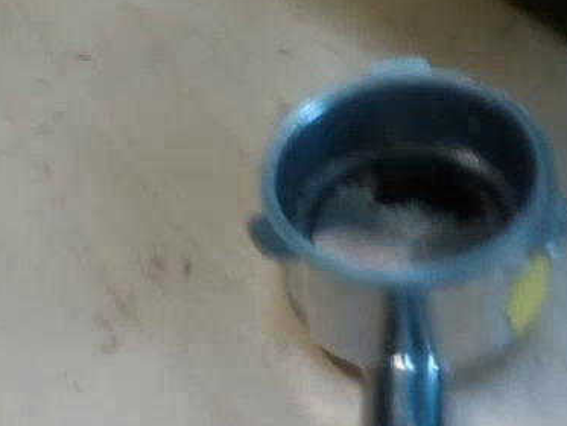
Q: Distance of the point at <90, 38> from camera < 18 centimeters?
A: No
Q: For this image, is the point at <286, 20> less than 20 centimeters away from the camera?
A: No
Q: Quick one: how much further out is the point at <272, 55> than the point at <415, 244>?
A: Behind the point at <415, 244>, at a greater camera distance, sits the point at <272, 55>, by 6.0 centimeters.
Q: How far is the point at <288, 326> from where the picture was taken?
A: From the viewpoint of this photo, the point at <288, 326> is 21.2 centimeters away.
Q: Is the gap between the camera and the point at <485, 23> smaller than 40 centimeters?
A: Yes
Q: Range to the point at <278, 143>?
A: From the viewpoint of this photo, the point at <278, 143> is 19.7 centimeters away.
